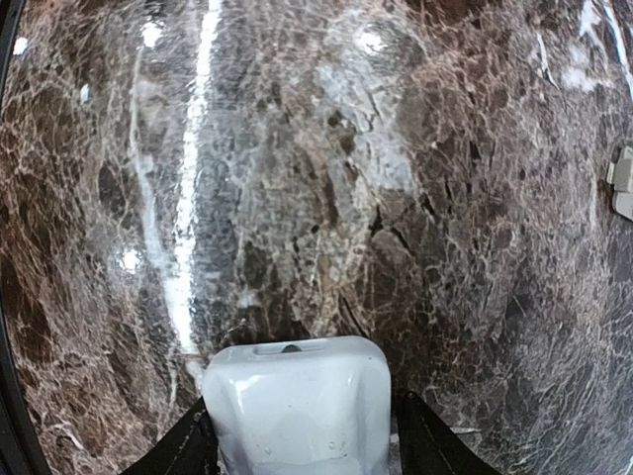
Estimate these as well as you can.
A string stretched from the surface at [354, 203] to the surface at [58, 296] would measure 0.098 m.
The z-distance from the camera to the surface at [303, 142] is 0.082 m.
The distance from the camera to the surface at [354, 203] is 0.085 m.
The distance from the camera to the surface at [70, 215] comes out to 0.085 m.
